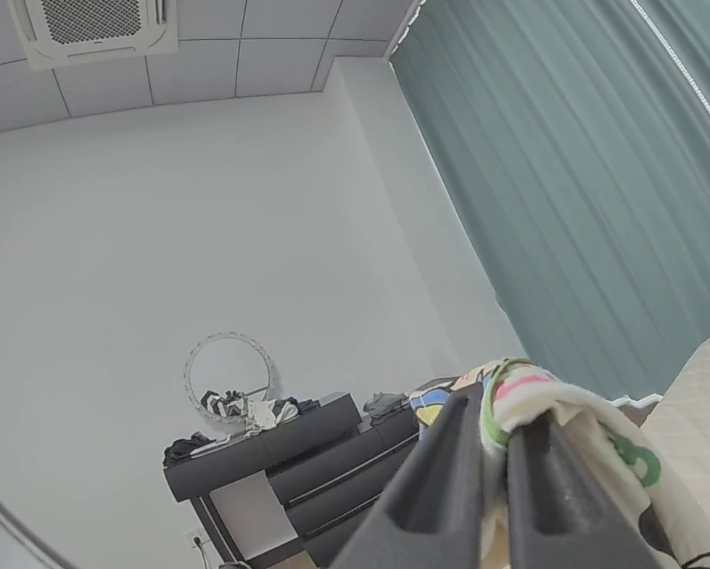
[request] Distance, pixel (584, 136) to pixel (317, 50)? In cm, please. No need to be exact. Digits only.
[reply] 197
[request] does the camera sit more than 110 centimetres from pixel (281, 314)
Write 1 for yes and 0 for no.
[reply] 1
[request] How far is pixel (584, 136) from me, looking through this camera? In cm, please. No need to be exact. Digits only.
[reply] 137
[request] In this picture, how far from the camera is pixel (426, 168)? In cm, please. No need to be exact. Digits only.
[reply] 248
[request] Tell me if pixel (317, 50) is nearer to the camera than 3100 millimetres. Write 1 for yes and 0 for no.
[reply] 1
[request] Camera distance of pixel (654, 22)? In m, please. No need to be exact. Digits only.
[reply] 0.87
